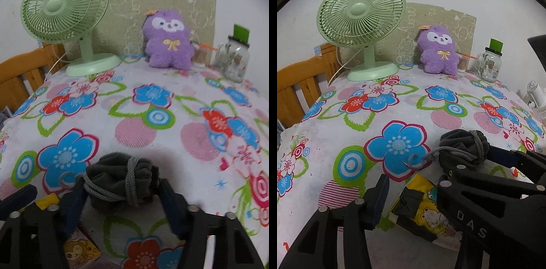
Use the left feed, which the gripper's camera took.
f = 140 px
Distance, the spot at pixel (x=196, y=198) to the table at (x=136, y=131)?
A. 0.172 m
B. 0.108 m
B
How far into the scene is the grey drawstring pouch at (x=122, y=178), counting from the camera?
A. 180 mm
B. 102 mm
B
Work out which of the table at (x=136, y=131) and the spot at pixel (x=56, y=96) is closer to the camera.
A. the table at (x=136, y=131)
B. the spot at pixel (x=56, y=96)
A
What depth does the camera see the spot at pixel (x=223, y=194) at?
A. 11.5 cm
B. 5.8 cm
A
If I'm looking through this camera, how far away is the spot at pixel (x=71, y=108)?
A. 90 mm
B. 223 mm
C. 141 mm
B
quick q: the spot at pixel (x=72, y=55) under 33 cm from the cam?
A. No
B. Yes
A
